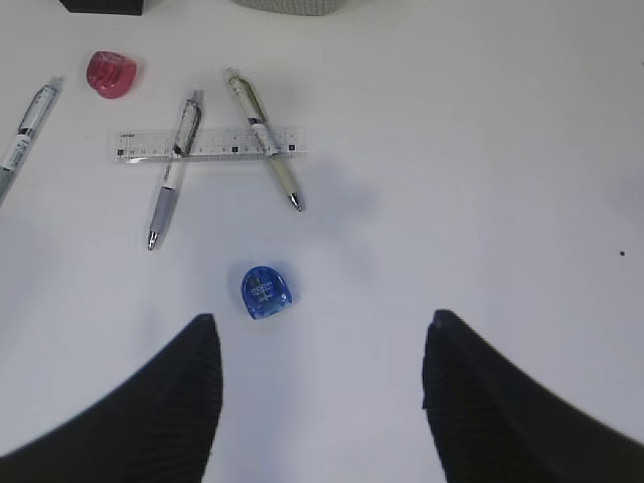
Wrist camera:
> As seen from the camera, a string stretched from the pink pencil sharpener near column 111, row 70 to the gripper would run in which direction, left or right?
right
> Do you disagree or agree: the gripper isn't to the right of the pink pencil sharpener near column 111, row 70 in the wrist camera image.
disagree
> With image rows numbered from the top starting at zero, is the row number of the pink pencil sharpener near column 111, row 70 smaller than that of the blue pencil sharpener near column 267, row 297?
yes
